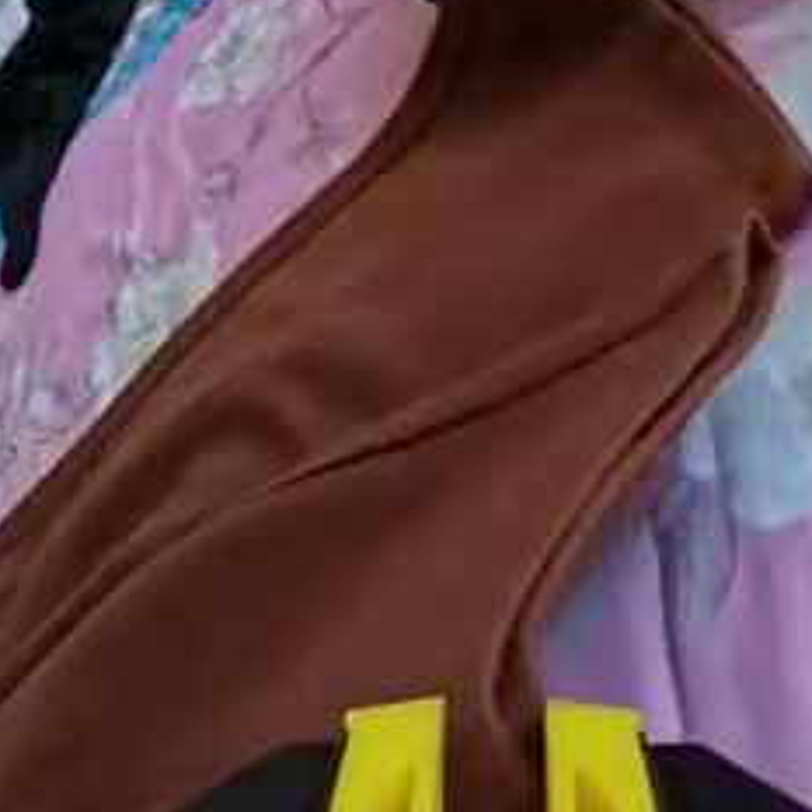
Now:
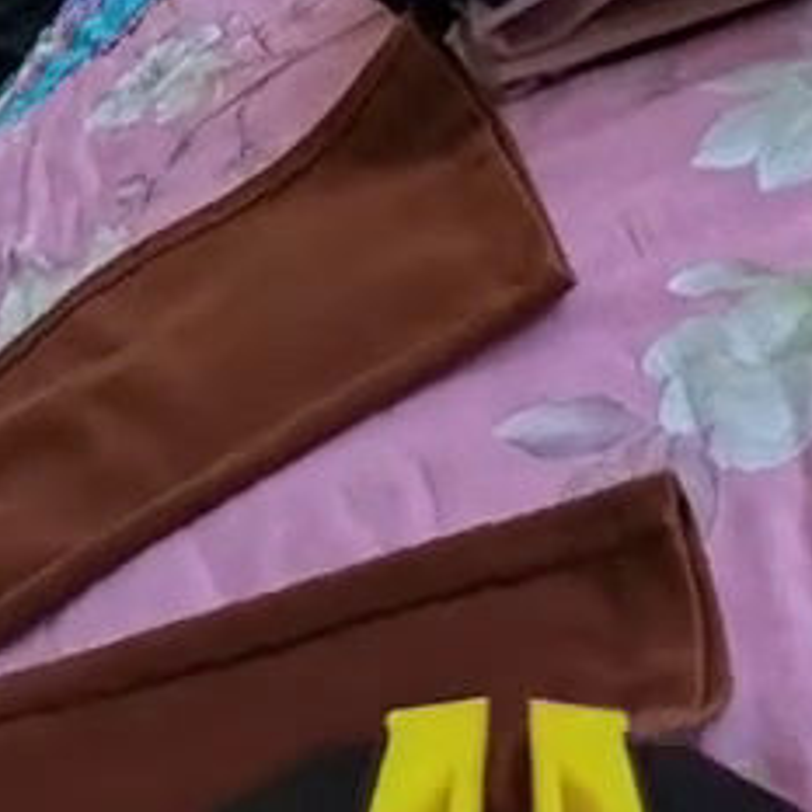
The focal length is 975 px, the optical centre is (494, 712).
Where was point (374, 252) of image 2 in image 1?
[422, 258]
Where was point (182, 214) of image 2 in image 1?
[274, 214]
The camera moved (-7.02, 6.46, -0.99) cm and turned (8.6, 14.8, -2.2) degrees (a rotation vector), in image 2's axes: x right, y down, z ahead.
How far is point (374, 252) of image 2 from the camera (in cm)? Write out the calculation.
Match in image 1: (422, 258)
Lens distortion: too large to triangulate
Depth by eye ≈ 38.9 cm
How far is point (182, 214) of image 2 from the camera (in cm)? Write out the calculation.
Match in image 1: (274, 214)
Lens distortion: too large to triangulate
Depth by eye ≈ 49.2 cm
